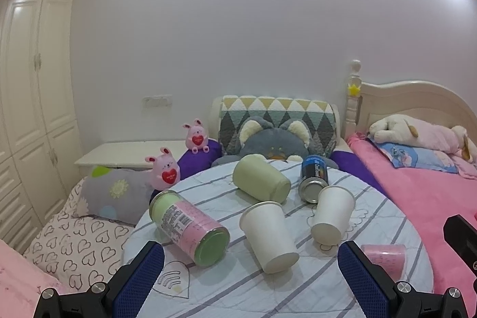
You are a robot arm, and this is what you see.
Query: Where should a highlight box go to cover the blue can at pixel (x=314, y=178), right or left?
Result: right
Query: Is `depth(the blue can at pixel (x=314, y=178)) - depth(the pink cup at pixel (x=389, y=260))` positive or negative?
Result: positive
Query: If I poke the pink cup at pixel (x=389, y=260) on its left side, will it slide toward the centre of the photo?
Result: no
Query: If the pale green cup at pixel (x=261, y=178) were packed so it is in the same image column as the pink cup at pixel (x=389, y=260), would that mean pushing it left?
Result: no
